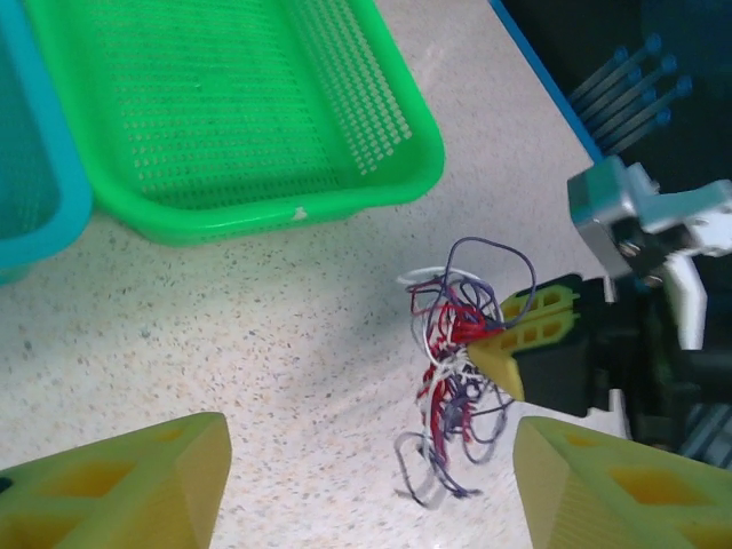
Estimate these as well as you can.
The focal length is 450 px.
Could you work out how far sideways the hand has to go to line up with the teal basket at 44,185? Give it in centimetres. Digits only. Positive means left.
17.2
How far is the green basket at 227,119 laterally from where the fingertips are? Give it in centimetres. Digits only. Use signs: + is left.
13.0
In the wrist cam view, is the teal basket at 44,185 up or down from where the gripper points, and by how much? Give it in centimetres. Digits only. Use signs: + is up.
0.9
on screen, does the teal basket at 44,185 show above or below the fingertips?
above
